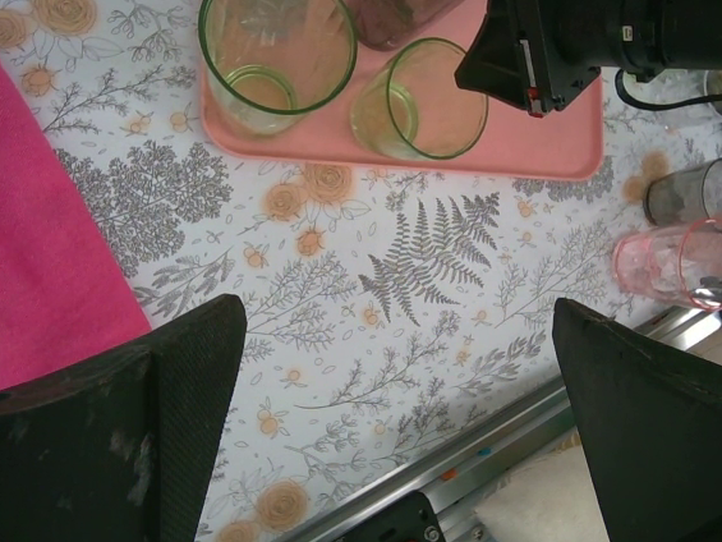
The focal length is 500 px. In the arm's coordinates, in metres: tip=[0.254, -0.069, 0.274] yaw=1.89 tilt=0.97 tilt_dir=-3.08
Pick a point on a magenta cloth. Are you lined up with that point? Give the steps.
Magenta cloth: at (63, 306)
Going straight down, the gripper lands at: (284, 284)
Error right in the picture ≈ -0.149 m
Error up in the picture ≈ -0.013 m
Picture right, in the arm's axes = (cos(yaw), sin(yaw)) = (cos(1.89), sin(1.89)) = (-0.314, 0.949)
Picture up, in the arm's axes = (-sin(yaw), cos(yaw)) = (-0.949, -0.314)
Move = error right × picture right + error up × picture up = -0.149 × (-0.314, 0.949) + (-0.013) × (-0.949, -0.314) = (0.059, -0.137) m
New position = tip + move = (0.254, -0.069) + (0.059, -0.137) = (0.313, -0.206) m
Length of the move = √(0.059² + (-0.137)²) = 0.149 m
Lined up (within 0.02 m)? 0.149 ≥ 0.02, so no
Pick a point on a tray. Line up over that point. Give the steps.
Tray: at (557, 146)
Going straight down, the gripper lands at: (284, 284)
Error right in the picture ≈ 0.265 m
Error up in the picture ≈ 0.135 m
Picture right, in the arm's axes = (cos(yaw), sin(yaw)) = (cos(1.89), sin(1.89)) = (-0.314, 0.949)
Picture up, in the arm's axes = (-sin(yaw), cos(yaw)) = (-0.949, -0.314)
Move = error right × picture right + error up × picture up = 0.265 × (-0.314, 0.949) + 0.135 × (-0.949, -0.314) = (-0.211, 0.209) m
New position = tip + move = (0.254, -0.069) + (-0.211, 0.209) = (0.043, 0.140) m
Length of the move = √((-0.211)² + 0.209²) = 0.297 m
Lined up already (within 0.02 m)? 0.297 ≥ 0.02, so no
